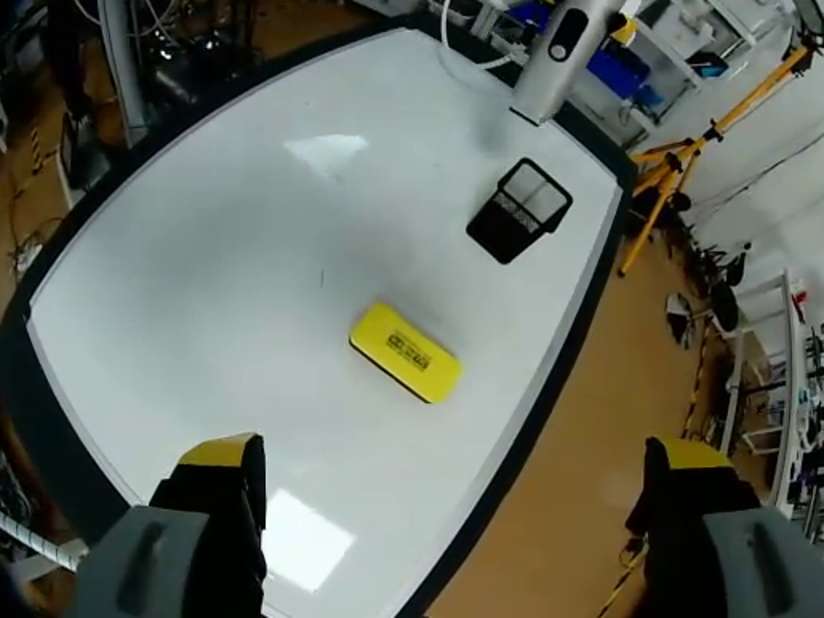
What would the eraser measure tip to tip?
Answer:
Approximately 11.5 centimeters
How wide is the eraser from the gripper's point of view?
Answer:
Approximately 5.1 centimeters
